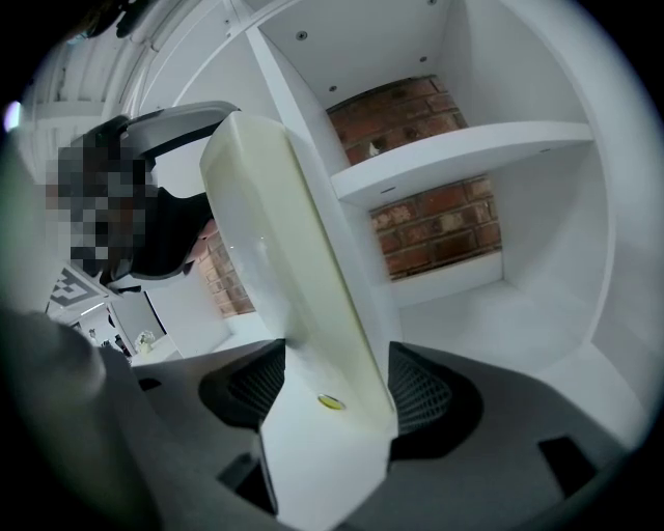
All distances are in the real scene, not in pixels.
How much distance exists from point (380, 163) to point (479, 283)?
386mm

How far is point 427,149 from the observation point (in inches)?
2.82

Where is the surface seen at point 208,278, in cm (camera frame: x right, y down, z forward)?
(-63.0, 5.9, 64.4)

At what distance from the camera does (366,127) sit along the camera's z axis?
0.980ft

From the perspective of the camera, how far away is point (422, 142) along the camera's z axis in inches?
2.78

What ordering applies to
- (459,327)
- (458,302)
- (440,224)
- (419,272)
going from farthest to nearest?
1. (419,272)
2. (440,224)
3. (458,302)
4. (459,327)

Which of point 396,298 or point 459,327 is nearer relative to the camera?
point 459,327

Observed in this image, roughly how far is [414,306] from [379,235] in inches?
7.51

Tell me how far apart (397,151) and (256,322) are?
0.575 m

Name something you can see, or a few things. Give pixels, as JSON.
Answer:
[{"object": "slab", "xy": [279, 239]}]

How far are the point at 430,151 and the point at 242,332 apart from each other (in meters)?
0.721

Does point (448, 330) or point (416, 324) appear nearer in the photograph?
point (448, 330)

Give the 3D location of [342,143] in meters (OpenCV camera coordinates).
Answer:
(0.018, -0.304, 0.326)

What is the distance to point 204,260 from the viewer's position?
0.613 m

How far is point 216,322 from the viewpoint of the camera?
0.551 m

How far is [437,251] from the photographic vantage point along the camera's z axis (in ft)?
1.169

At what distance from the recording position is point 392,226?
1.207 feet

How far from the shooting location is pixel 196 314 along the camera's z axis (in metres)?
0.484
